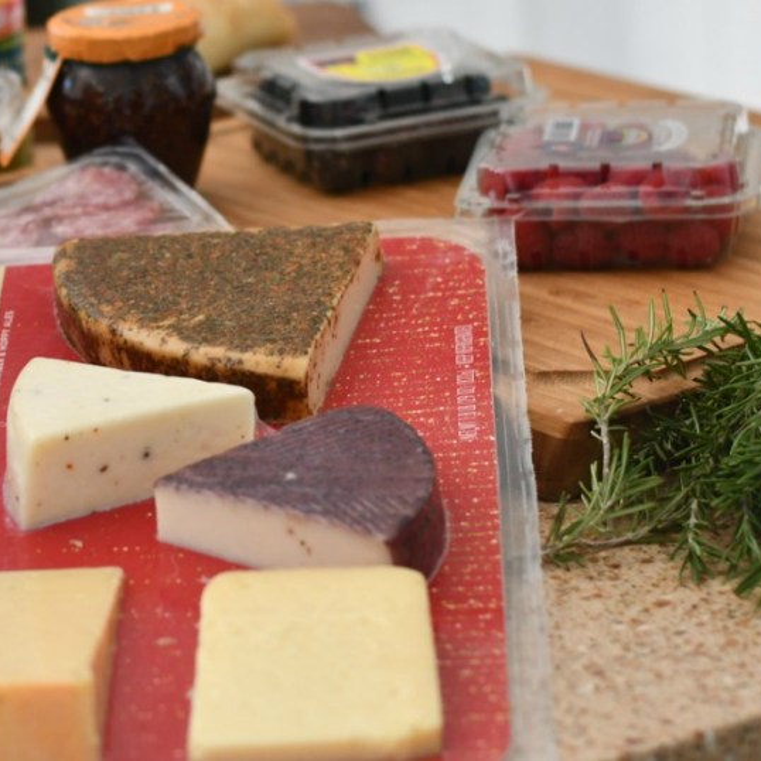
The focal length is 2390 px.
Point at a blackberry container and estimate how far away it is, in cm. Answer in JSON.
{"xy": [375, 105], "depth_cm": 120.8}
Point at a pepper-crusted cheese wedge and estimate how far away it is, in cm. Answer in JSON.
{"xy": [222, 306], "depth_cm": 99.2}
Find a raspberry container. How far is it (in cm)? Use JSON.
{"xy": [621, 181], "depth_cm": 108.6}
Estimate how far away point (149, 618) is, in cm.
85.5
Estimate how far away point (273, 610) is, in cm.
81.8
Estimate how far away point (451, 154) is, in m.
1.238
